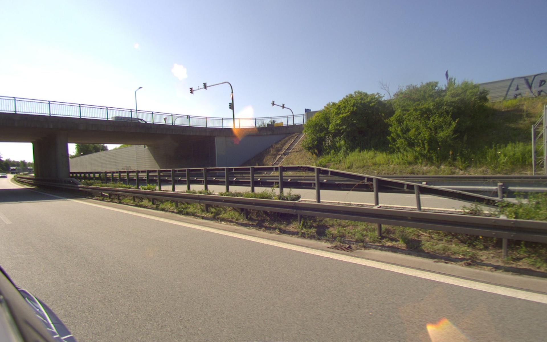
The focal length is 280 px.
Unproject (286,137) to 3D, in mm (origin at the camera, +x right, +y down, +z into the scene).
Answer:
(2124, -3985, 35596)

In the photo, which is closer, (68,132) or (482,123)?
(482,123)

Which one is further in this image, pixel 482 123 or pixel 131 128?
pixel 131 128

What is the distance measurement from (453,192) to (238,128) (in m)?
31.4

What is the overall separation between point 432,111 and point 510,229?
731 inches

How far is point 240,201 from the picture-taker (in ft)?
26.6

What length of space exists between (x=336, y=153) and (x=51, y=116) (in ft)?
80.3

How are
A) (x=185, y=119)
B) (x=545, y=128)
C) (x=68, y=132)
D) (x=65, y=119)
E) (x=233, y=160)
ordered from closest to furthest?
(x=545, y=128) → (x=65, y=119) → (x=68, y=132) → (x=185, y=119) → (x=233, y=160)

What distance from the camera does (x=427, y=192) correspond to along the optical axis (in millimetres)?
6121

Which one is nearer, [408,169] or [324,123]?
[408,169]

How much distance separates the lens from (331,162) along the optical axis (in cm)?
2579

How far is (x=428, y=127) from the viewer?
20478 millimetres

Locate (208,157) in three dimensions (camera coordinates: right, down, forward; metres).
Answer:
(-7.67, -1.51, 35.97)

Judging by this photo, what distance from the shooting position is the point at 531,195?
4.82m

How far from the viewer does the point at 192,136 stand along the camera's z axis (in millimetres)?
33927

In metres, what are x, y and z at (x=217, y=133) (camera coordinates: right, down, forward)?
(-6.29, -4.30, 34.58)

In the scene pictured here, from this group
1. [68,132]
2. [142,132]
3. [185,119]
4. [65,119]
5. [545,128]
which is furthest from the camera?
[185,119]

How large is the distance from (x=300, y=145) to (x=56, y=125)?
22.7m

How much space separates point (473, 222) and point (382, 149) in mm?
20142

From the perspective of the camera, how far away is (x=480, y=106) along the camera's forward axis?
20989 millimetres

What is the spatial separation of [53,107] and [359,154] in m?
25.9

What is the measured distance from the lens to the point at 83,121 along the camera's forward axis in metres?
24.8

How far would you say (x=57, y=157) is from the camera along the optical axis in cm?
2545
